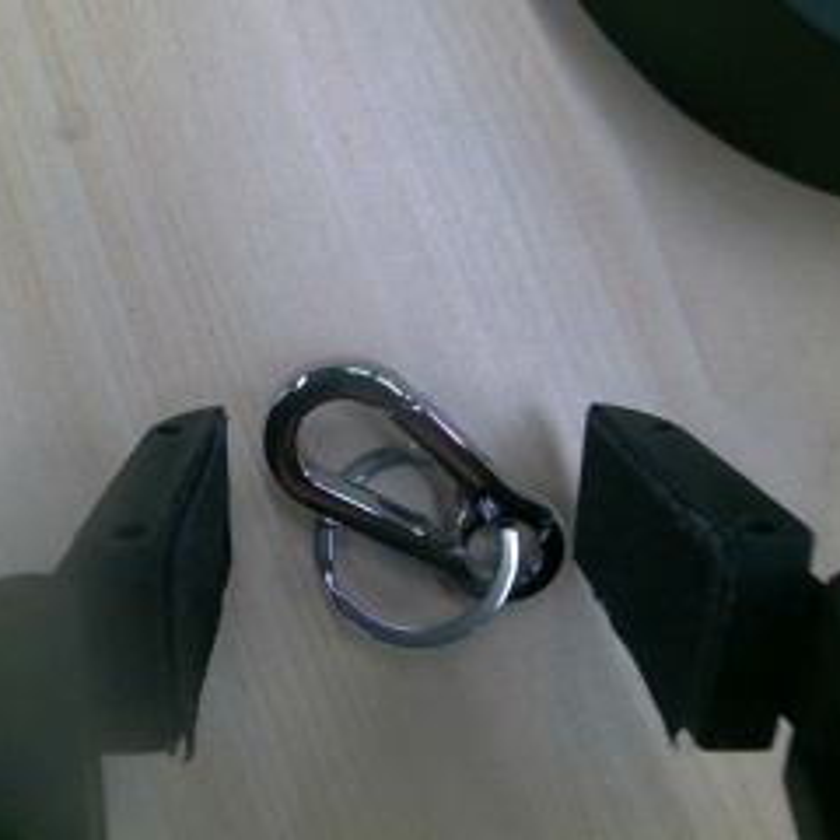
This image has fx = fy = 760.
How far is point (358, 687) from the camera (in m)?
0.118
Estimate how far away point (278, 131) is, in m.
0.120
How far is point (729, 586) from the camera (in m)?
0.068
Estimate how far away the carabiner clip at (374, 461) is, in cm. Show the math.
Real size ≈ 5.0 cm
Opposite edges: (284, 386), (534, 594)
Size in the image = √((534 − 284)² + (594 − 386)²) = 325 px
Distance from the camera = focal length × real size / size in the image = 760 × 5.0 / 325 = 11.7 cm
